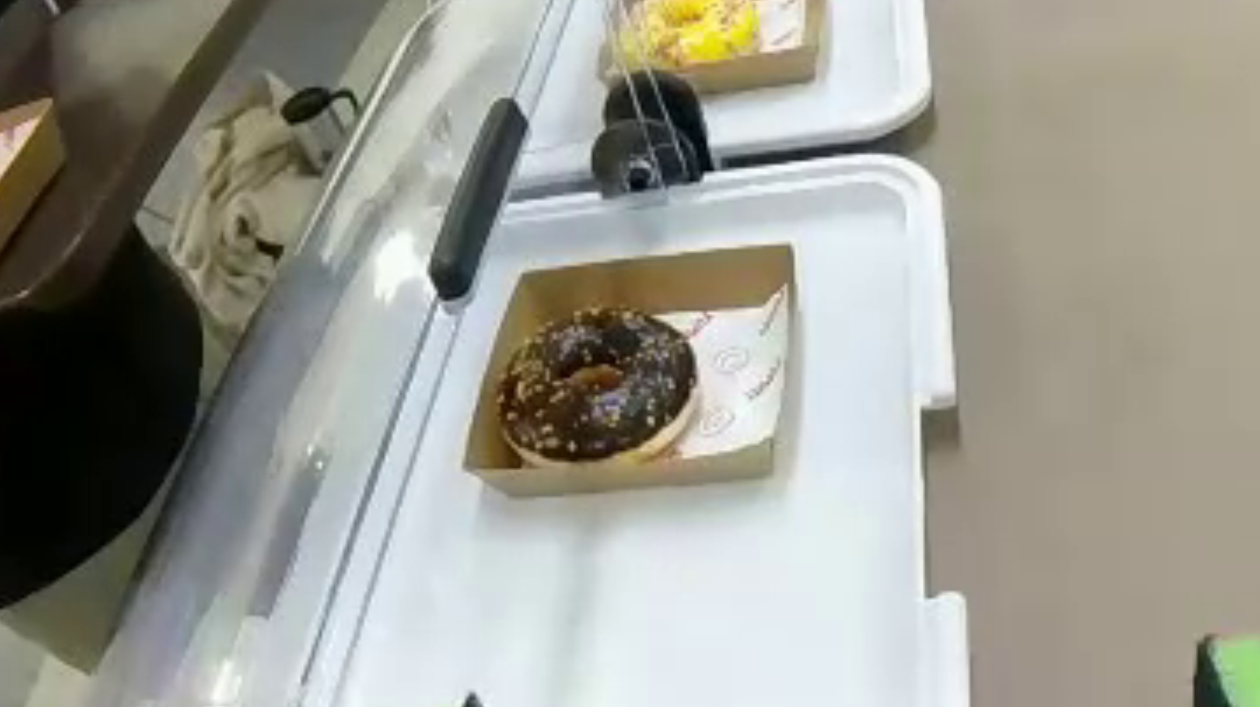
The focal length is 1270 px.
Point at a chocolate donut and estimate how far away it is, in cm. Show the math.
Pixel: (603, 383)
Opposite edges: (498, 386), (694, 386)
Span in pixels = 694 − 498 = 196 px
True span ≈ 9.1 cm
Depth = focal length × true span ÷ span in pixels = 1270 × 9.1 ÷ 196 = 59.0 cm
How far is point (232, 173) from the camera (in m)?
1.686
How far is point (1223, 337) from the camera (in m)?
0.553
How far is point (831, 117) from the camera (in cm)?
69.4
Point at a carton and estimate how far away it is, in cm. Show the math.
Pixel: (726, 278)
Opposite edges: (481, 387), (795, 359)
Span in pixels = √((795 − 481)² + (387 − 359)²) = 315 px
True span ≈ 14.6 cm
Depth = focal length × true span ÷ span in pixels = 1270 × 14.6 ÷ 315 = 58.9 cm
